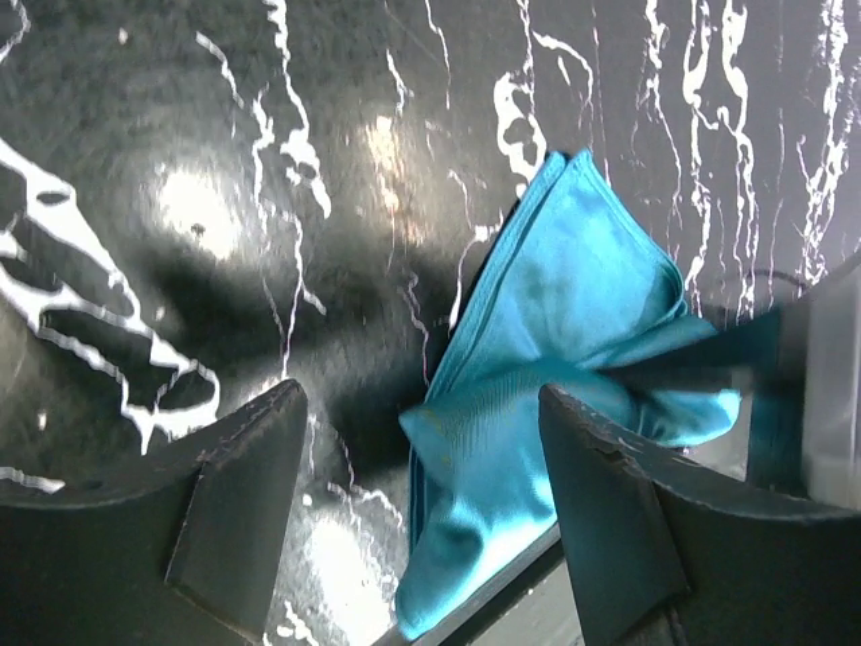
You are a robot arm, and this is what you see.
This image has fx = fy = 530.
Is the fingertip distance to the cloth seen at (579,295) shorter than 0.23 m?
[1] No
[2] Yes
Answer:
[2] Yes
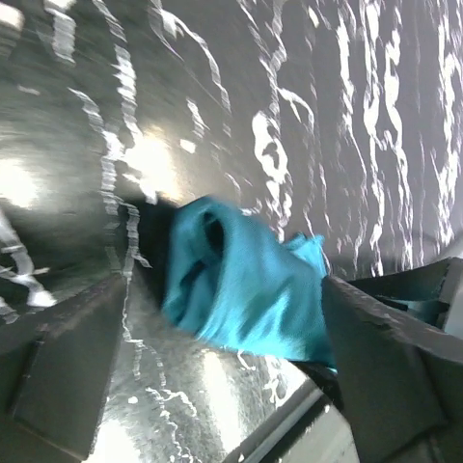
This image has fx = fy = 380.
Is the fingertip distance to the cloth seen at (244,289) shorter than 0.06 m?
[1] No
[2] Yes
Answer:
[2] Yes
